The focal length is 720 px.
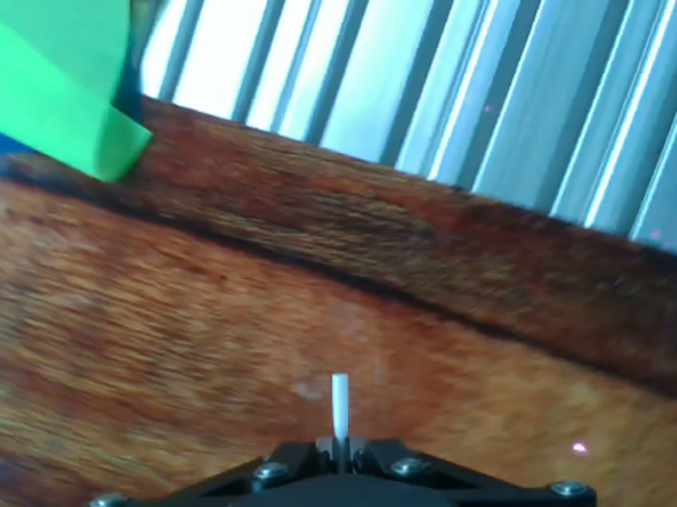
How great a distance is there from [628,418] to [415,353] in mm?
108

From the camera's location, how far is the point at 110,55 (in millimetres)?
365

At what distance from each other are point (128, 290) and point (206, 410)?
0.075 meters

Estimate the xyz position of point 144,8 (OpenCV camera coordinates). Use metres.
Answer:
(-0.099, -0.125, 0.372)

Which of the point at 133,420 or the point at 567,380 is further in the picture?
the point at 133,420

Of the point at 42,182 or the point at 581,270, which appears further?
the point at 42,182

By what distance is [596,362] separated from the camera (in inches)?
13.93

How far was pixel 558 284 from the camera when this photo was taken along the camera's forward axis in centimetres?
35.4

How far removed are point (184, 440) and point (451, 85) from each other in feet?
0.753

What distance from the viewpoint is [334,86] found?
36.3 cm

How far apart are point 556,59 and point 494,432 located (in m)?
0.187

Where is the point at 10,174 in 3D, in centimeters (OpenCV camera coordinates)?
(-17.3, -4.2, 38.5)

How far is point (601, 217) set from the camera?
35.0 cm

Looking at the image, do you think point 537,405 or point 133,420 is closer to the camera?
point 537,405

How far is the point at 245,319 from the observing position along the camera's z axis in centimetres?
37.5

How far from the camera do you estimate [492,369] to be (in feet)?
1.181

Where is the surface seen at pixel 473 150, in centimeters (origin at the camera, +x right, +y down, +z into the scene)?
(6.7, -5.1, 35.6)

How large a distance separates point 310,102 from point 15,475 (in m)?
0.256

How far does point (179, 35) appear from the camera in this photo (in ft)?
1.216

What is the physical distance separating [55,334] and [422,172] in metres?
0.212

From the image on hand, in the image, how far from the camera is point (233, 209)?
0.372 meters
